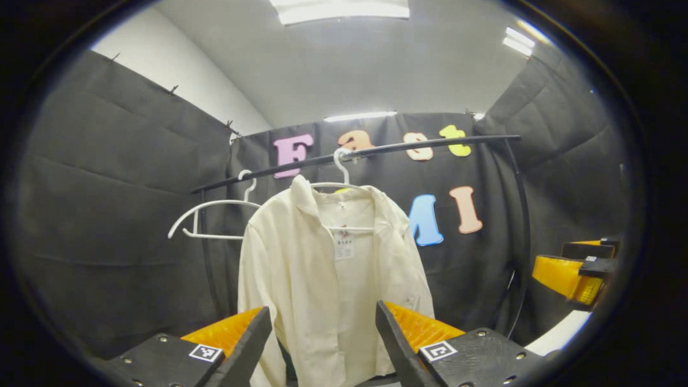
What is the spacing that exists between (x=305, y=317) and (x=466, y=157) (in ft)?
4.202

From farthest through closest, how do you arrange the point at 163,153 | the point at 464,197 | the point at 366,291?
the point at 464,197 → the point at 163,153 → the point at 366,291

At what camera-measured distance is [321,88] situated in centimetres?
230.8

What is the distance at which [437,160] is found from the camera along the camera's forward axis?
46.91 inches

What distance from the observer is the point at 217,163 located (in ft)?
4.109

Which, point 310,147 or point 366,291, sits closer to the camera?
point 366,291

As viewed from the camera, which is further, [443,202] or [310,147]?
[310,147]

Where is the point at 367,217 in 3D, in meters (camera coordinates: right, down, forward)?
(0.057, 0.065, 0.486)

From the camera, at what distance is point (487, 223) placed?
35.86 inches

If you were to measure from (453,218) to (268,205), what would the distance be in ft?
3.281

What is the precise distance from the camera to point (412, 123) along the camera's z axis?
1.383 metres

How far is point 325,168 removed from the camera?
4.307 feet

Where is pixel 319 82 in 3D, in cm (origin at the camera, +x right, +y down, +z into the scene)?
(-26.4, -156.8, 220.0)

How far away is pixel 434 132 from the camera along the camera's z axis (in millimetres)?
1285

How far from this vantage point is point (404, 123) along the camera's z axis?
4.627ft

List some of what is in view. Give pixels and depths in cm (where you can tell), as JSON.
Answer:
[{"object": "black rail", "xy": [424, 144], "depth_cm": 47.0}, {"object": "cream long-sleeved shirt", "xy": [328, 279], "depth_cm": 33.6}, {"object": "empty white hanger", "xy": [212, 218]}]

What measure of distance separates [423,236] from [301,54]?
2.289 metres

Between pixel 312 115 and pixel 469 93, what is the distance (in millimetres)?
2325
